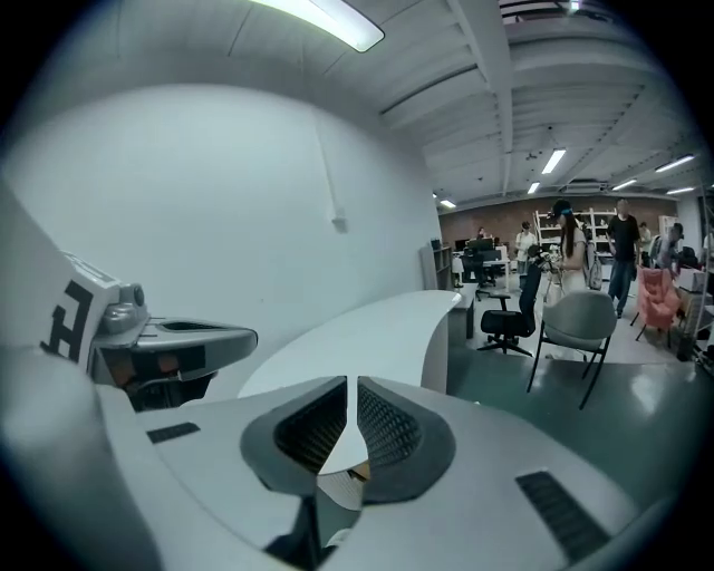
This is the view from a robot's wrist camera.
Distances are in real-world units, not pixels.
the spot at (308,201) ↔ the spot at (409,196) distance: 125 cm
camera-to-spot at (308,201) distance: 81 cm
the spot at (356,297) camera distance: 106 cm
closer: the spot at (340,364) or the spot at (243,229): The spot at (340,364)
camera range to the spot at (205,274): 52 cm
depth to the spot at (409,196): 159 cm
the spot at (452,270) camera distance: 209 cm
dist the spot at (452,270) to the spot at (340,364): 216 cm
